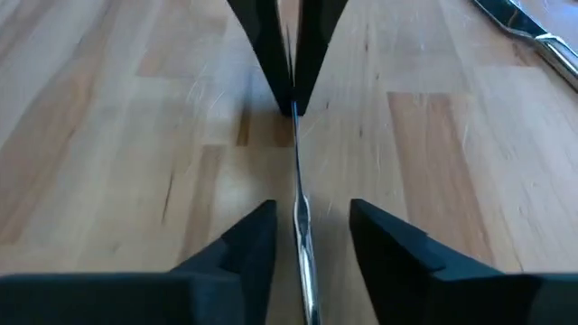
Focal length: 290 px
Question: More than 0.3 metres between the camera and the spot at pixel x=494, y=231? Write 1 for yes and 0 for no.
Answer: 0

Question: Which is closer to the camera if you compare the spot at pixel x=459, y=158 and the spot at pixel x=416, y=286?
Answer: spot at pixel x=416, y=286

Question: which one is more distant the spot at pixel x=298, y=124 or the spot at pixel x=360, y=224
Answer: spot at pixel x=298, y=124

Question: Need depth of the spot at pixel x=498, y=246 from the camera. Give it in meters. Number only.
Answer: 0.108

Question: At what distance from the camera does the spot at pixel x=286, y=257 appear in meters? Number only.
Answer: 0.107

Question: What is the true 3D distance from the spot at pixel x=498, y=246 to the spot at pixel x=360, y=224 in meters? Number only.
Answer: 0.058

